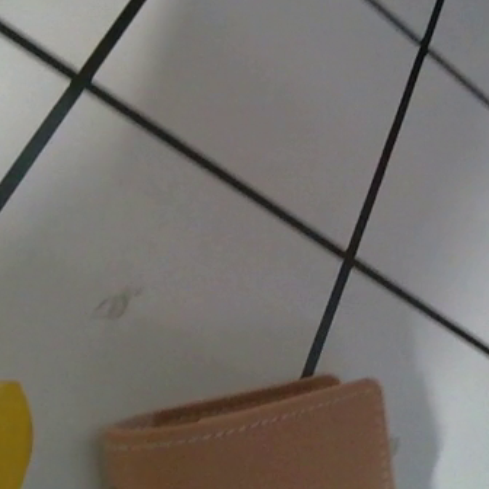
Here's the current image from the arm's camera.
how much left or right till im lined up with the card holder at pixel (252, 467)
0.6 centimeters to the left

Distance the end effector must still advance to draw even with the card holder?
3.0 centimeters

